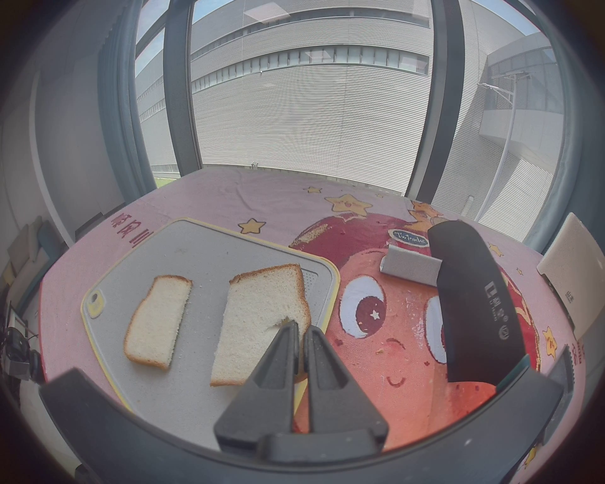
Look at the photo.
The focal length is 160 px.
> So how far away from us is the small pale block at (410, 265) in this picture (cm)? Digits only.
14.3
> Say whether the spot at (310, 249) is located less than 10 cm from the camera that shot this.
No.
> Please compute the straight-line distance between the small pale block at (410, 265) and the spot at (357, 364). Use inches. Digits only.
4.1
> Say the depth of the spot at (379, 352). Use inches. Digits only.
3.9
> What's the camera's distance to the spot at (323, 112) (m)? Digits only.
0.603
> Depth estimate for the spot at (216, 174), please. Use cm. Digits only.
40.3
